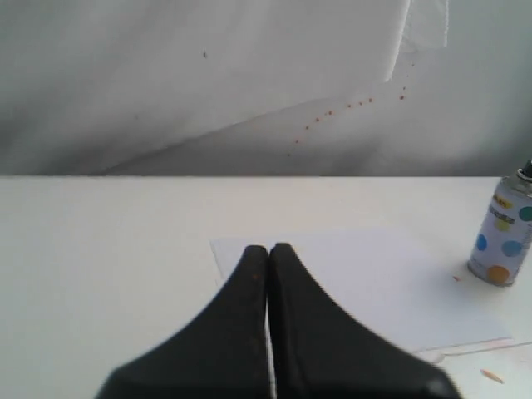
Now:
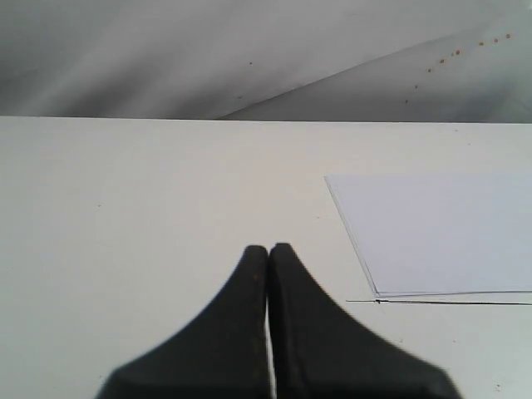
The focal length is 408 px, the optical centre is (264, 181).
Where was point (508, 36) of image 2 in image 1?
[370, 100]
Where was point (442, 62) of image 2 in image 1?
[317, 121]
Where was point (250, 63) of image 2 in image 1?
[137, 116]
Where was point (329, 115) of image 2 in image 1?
[218, 166]
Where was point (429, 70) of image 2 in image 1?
[307, 127]
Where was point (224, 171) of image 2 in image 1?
[102, 237]
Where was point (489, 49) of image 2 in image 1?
[355, 111]
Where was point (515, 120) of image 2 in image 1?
[380, 171]
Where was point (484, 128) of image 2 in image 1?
[351, 183]
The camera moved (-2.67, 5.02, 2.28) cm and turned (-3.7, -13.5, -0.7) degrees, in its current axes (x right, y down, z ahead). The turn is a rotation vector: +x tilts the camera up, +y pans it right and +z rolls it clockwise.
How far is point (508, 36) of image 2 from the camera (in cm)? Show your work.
Match in image 1: (370, 100)
Lens distortion: small
Without the rotation = (370, 100) rotated by (3.7, 13.5, 0.7) degrees = (486, 65)
Shift in y = 65 - 36 = 29 px
Pixels from centre = 65 - 181 = -116 px
Depth = (focal length * move down - pixels from centre * move ahead) / shift = (408 * 5.02 - (-116) * 2.28) / 29 = (2048.16 - (-264.48)) / 29 = 2312.64 / 29 = 79.7 cm
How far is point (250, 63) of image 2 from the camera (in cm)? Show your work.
Match in image 1: (137, 116)
Lens distortion: small
Without the rotation = (137, 116) rotated by (3.7, 13.5, 0.7) degrees = (237, 91)
Shift in y = 91 - 63 = 28 px
Pixels from centre = 91 - 181 = -90 px
Depth = (focal length * move down - pixels from centre * move ahead) / shift = (408 * 5.02 - (-90) * 2.28) / 28 = (2048.16 - (-205.2)) / 28 = 2253.36 / 28 = 80.5 cm
